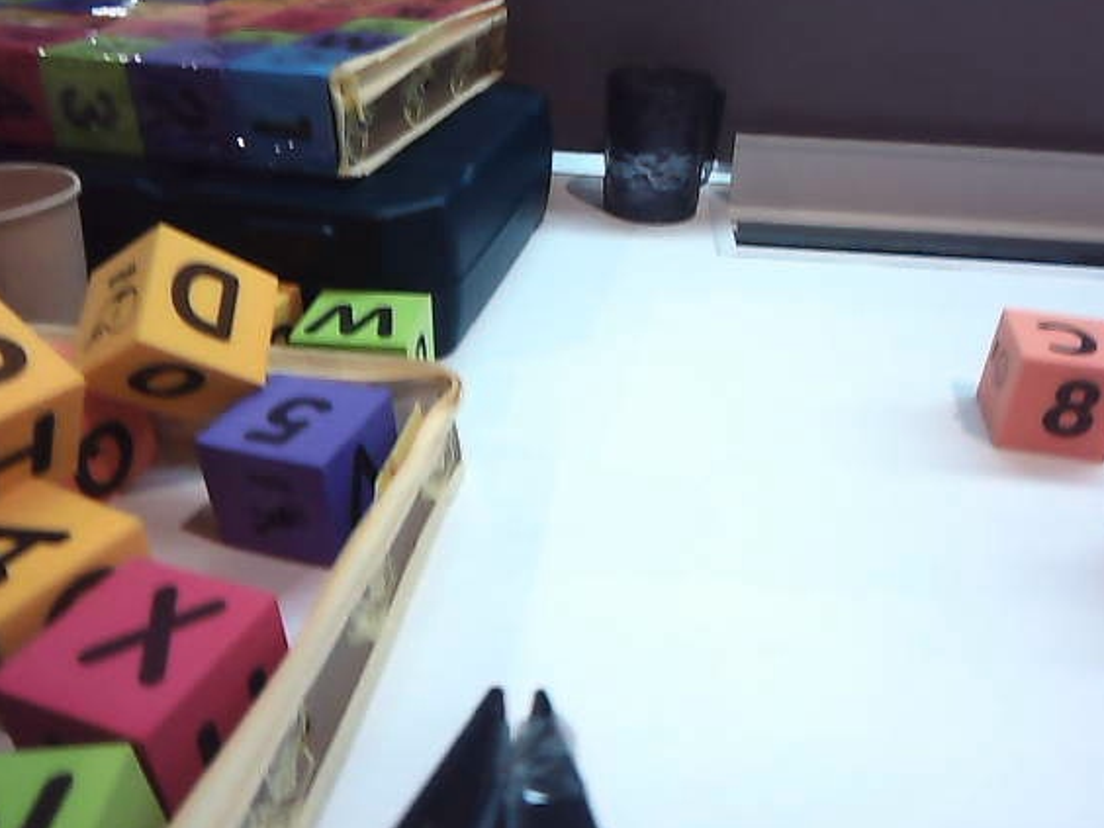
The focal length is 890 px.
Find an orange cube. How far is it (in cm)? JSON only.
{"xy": [1061, 374], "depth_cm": 39.8}
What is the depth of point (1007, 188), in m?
0.68
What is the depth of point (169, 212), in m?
0.43
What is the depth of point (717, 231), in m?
0.65
